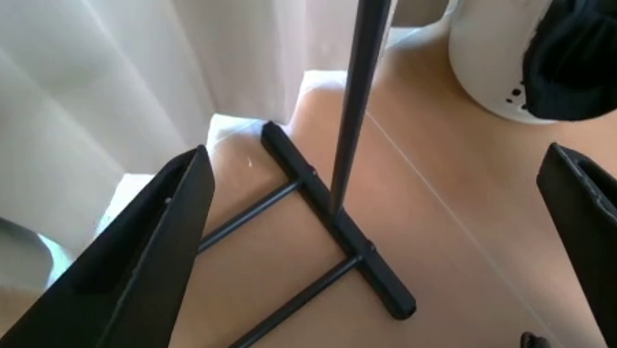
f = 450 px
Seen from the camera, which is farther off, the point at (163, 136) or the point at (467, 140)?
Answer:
It would be the point at (467, 140).
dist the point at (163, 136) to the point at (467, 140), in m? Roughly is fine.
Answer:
Approximately 0.54 meters.
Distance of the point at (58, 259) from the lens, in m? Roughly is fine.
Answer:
0.72 meters or so.
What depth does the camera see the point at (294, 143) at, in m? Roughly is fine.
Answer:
Looks like 0.83 meters.
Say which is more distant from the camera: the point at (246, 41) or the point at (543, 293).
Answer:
The point at (543, 293) is further away.
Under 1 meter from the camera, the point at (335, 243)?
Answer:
Yes.
